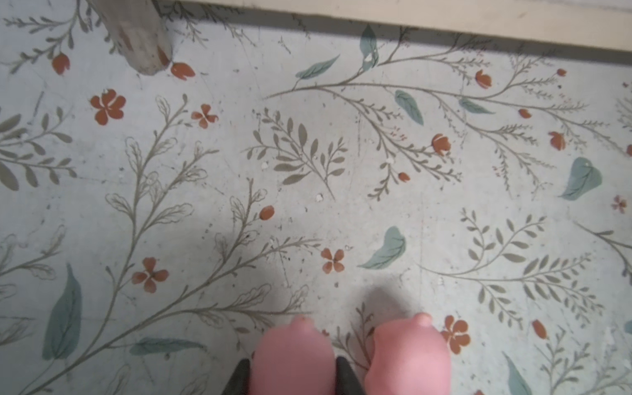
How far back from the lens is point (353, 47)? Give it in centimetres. 16.9cm
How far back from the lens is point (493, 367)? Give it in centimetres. 14.0cm
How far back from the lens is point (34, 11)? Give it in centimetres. 13.3cm
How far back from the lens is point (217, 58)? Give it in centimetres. 14.8cm
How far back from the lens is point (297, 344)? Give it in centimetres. 8.4cm
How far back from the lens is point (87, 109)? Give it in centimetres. 12.7cm
